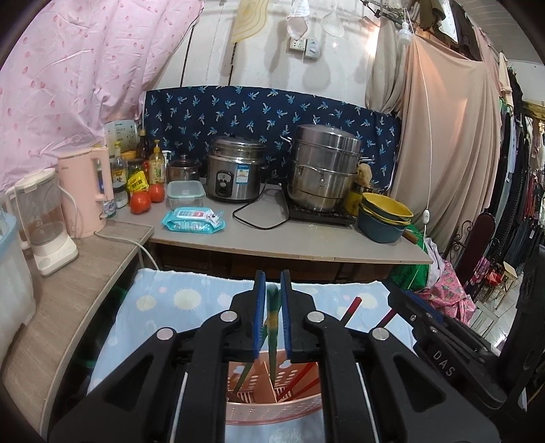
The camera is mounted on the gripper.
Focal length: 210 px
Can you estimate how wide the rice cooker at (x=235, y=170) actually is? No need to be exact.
0.22 meters.
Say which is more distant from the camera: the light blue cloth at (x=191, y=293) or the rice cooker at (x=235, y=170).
The rice cooker.
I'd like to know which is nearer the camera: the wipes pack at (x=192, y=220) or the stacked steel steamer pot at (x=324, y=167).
The wipes pack.
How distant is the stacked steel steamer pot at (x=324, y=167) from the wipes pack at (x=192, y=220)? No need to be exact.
0.49 meters.
